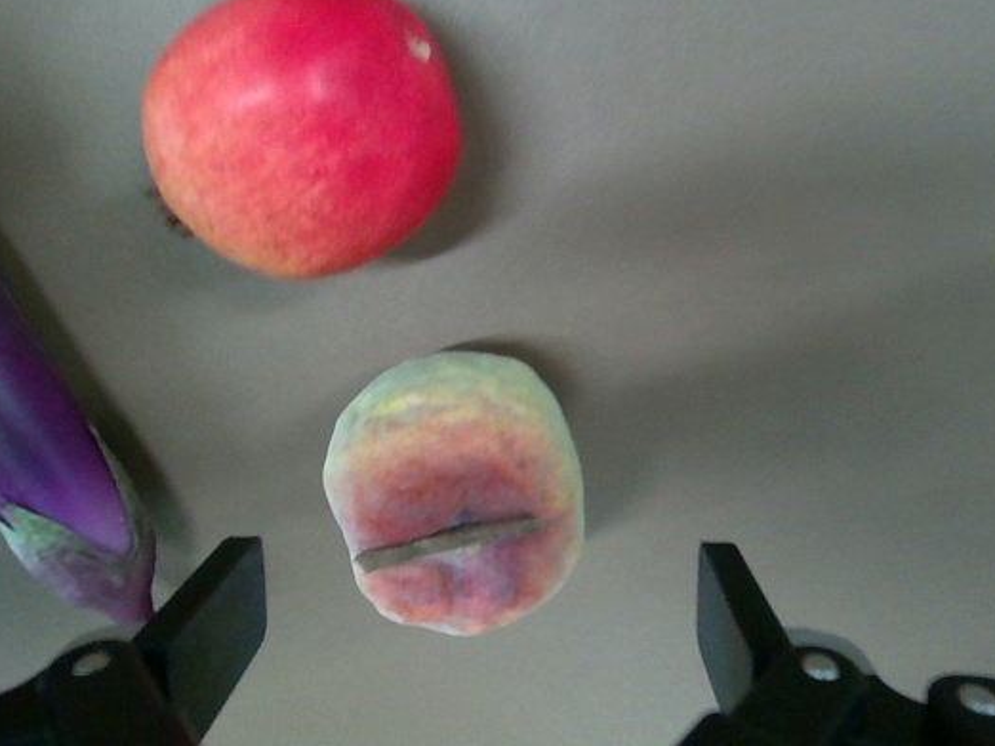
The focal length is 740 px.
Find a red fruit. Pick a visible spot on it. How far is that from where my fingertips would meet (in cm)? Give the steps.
Where the fingertips would meet: pixel (488, 559), depth ≈ 16.4 cm
Red fruit: pixel (300, 121), depth ≈ 15.7 cm
Forward = object depth − fingertip depth = 15.7 − 16.4 = -0.7 cm
Right of the fingertips ≈ -4.0 cm
Down from the fingertips ≈ -9.6 cm
Straight-line distance = √(forward² + right² + down²) = √((-0.7)² + (-4.0)² + (-9.6)²) = 10.4 cm
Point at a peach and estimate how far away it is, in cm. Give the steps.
Location: (452, 477)
Edge pixels: (413, 359), (501, 625)
Apparent size = √((501 − 413)² + (625 − 359)²) = 280 px
True size ≈ 7.6 cm
Depth = focal length × true size / apparent size = 740 × 7.6 / 280 = 20.1 cm
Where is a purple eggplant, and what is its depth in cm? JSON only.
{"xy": [0, 411], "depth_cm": 21.9}
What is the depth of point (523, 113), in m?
0.224
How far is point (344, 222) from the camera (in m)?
0.172
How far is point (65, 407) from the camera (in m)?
0.234
